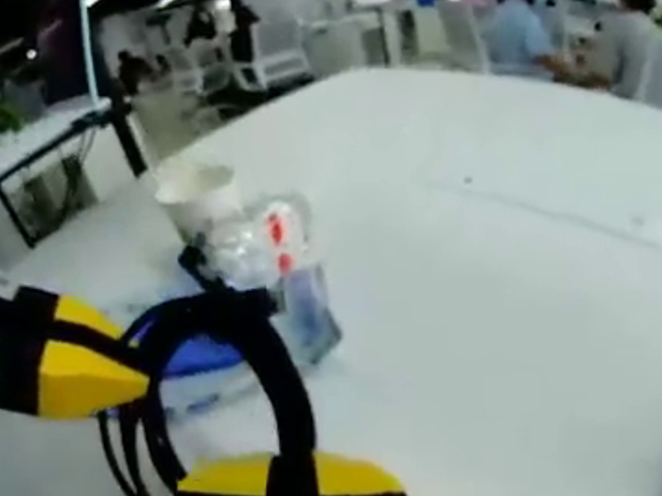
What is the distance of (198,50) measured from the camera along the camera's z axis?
10.472 ft

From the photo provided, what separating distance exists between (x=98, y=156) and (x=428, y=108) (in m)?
1.644

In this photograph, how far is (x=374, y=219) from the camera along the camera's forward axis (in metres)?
0.377

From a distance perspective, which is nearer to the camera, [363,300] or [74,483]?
[74,483]

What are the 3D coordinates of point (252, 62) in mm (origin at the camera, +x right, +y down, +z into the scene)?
(-573, -1468, 2784)

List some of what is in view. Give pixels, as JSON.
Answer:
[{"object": "cable", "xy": [270, 367]}]

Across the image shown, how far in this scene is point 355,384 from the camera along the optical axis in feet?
0.755

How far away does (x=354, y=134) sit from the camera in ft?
1.891

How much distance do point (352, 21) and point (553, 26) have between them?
5.879 feet

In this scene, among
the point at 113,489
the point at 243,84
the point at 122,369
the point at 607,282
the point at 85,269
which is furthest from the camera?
the point at 243,84

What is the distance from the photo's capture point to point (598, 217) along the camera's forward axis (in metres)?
0.329

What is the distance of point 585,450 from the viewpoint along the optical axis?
0.537 feet

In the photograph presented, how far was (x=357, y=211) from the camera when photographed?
0.391 metres

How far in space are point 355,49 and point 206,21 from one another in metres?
1.638

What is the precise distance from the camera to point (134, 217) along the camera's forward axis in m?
0.477

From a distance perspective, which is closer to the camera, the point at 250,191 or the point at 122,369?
the point at 122,369

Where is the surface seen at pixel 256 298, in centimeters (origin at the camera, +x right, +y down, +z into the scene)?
(-2.8, 1.9, 14.3)

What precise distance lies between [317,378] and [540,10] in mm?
2296
